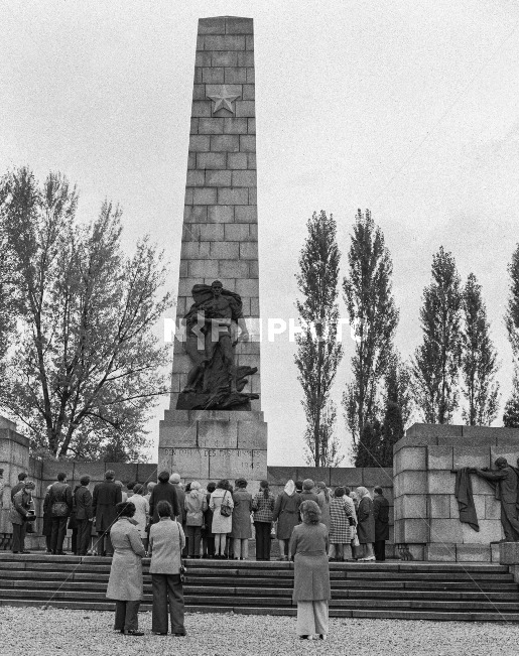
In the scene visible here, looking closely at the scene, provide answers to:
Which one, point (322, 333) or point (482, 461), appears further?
point (322, 333)

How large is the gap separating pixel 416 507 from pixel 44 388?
13.7 metres

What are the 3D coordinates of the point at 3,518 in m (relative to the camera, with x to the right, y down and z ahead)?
(-4.37, 3.25, 17.30)

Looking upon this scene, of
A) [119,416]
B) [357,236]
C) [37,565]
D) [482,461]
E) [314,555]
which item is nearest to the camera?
[314,555]

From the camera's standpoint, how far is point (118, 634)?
10805 millimetres

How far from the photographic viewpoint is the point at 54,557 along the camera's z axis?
583 inches

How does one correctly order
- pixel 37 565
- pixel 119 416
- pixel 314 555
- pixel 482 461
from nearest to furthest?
pixel 314 555
pixel 37 565
pixel 482 461
pixel 119 416

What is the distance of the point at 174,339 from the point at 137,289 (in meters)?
10.1

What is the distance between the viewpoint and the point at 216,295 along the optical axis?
791 inches

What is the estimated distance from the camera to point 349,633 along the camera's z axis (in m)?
11.4

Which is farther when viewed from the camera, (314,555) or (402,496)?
(402,496)

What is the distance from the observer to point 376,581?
14030 millimetres

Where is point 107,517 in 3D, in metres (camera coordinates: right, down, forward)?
(-2.26, 2.81, 15.03)

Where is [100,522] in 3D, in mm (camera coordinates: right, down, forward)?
(-2371, 2896, 15076)

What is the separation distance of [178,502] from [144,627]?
135 inches

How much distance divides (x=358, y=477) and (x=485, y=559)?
147 inches

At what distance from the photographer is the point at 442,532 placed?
18550 mm

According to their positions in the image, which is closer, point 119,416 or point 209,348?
point 209,348

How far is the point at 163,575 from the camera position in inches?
423

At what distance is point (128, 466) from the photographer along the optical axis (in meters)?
20.7

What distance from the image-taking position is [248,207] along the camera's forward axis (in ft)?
70.7

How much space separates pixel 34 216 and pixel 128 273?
130 inches

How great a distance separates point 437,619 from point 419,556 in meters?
5.91
